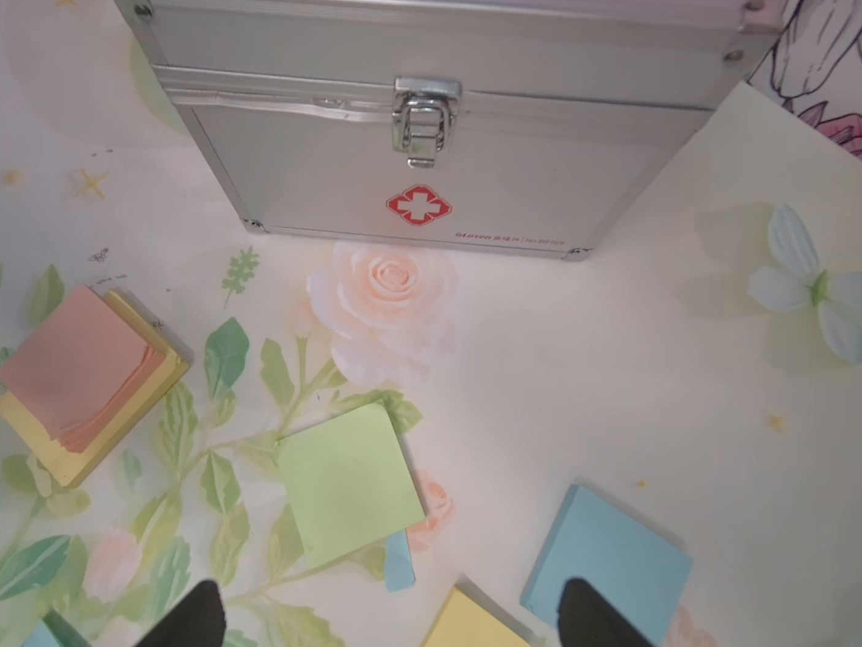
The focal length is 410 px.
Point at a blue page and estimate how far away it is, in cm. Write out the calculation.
Location: (603, 548)
Endpoints: (545, 546), (677, 605)
Apparent size = √((677 - 545)² + (605 - 546)²) = 145 px
Real size ≈ 8.5 cm
Depth = focal length × real size / apparent size = 410 × 8.5 / 145 = 24.0 cm
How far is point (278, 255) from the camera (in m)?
0.306
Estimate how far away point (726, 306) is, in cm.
30.0
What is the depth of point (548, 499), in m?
0.270
